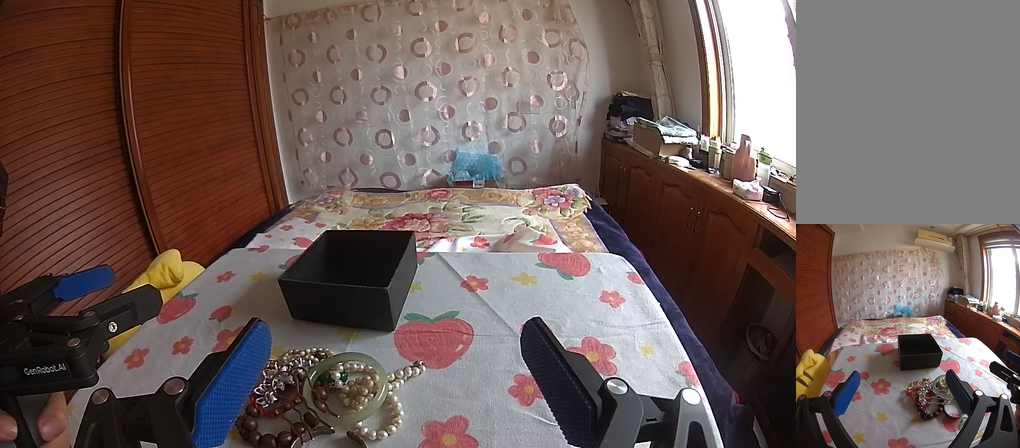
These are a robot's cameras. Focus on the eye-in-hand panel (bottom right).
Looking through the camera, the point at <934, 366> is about 0.32m away.
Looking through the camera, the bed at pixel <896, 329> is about 1.28m away.
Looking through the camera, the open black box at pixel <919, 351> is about 0.40m away.
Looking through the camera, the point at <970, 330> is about 1.56m away.
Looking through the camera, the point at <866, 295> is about 1.90m away.
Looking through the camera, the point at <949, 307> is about 2.16m away.
